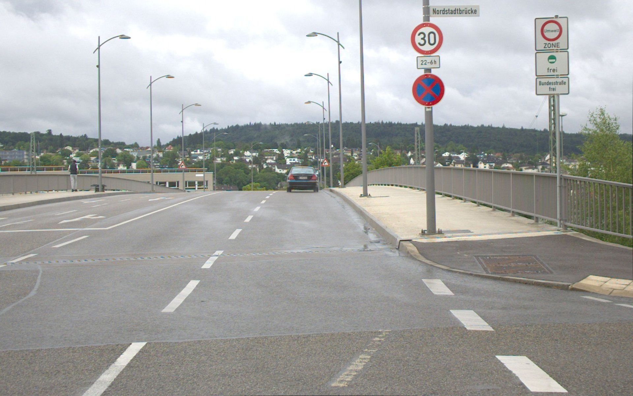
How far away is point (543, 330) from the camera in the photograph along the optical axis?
11136 mm

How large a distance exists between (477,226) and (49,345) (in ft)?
46.4

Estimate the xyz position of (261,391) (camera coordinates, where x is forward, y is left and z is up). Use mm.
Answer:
(7993, 377, -1384)

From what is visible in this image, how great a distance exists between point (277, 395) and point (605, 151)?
32.8 m

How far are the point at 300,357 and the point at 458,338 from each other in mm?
1867

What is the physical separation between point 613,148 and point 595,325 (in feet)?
92.9

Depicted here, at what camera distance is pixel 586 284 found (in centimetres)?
1503

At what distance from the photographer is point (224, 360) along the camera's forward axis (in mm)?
9135

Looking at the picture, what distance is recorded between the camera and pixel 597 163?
39.4 m

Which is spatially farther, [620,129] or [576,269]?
[620,129]

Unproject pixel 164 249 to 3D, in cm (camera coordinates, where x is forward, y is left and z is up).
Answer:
(2017, 268, -99)

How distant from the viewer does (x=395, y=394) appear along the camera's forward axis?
7.88 m

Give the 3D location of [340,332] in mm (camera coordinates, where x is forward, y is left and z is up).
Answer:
(10829, -247, -1315)

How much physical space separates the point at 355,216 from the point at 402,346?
20.8 m

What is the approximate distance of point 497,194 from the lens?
92.9ft

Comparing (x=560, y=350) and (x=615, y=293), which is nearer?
(x=560, y=350)

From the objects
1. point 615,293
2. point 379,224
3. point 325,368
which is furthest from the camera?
point 379,224

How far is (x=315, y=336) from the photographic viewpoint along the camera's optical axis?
10.6 metres

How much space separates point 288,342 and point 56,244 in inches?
491

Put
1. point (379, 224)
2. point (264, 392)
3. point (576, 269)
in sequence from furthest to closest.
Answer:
point (379, 224) > point (576, 269) > point (264, 392)

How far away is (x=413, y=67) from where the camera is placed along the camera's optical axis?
20073mm

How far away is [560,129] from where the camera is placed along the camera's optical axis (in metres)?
75.7
